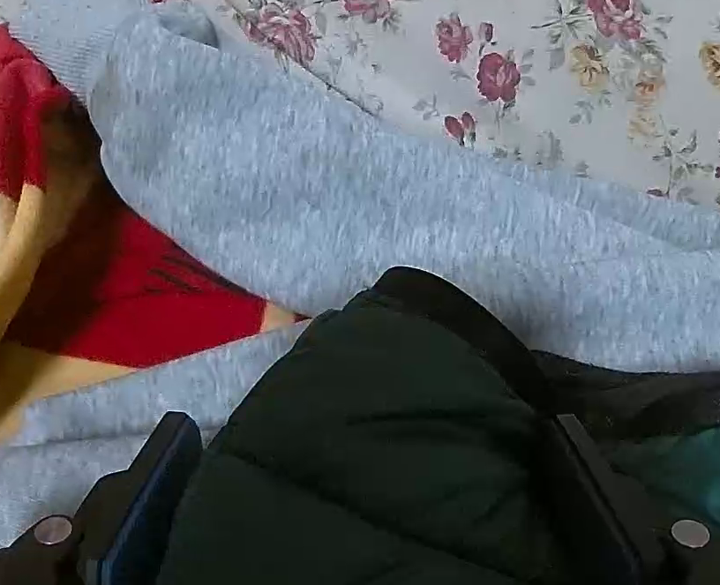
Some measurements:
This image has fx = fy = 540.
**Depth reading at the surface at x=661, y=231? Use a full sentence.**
The surface at x=661, y=231 sits 0.192 m from the camera.

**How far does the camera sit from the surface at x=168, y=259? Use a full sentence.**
Seen from the camera, the surface at x=168, y=259 lies at a depth of 0.209 m.

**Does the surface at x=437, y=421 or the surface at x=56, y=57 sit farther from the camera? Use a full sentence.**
Seen from the camera, of the surface at x=437, y=421 and the surface at x=56, y=57 the further one is the surface at x=56, y=57.

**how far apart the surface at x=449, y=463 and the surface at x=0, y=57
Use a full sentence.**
Between the surface at x=449, y=463 and the surface at x=0, y=57, the distance is 0.213 m.

